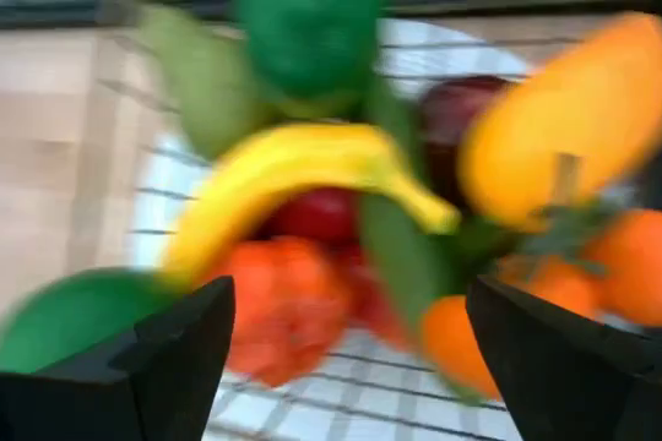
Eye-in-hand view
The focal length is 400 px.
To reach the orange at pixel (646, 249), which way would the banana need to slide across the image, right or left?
right
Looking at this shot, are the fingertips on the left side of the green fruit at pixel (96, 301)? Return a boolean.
false
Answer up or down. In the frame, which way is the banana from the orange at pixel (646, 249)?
up
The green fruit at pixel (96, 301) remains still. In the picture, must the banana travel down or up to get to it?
down
